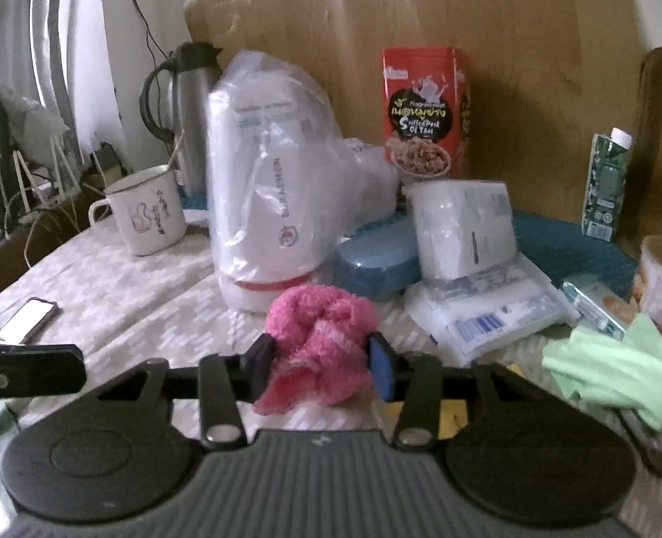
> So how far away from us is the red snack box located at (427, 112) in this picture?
283 mm.
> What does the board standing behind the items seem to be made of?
Wood
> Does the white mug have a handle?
Yes, it does.
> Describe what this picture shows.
A black gripper holds a bunched-up pink cloth over a cluttered table with a white mug, a metal jug, a plastic-wrapped white container, a red food package and other household items.
